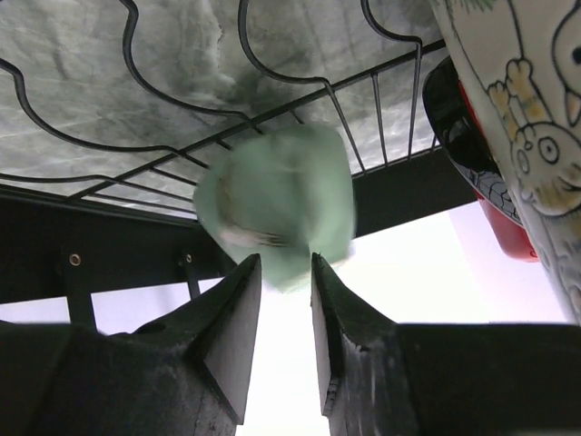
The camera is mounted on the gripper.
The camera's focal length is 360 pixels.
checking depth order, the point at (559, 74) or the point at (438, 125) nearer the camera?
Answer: The point at (559, 74).
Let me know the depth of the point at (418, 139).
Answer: 24.6 cm.
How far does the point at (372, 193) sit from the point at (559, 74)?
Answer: 23.7 cm.
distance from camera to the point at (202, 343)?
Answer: 6.2 cm.
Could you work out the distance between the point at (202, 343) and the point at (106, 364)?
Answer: 2.7 cm.
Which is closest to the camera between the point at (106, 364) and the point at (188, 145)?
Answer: The point at (106, 364).
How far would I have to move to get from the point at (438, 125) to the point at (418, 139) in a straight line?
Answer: 12.6 cm.
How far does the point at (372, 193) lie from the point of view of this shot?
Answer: 28.2 cm.
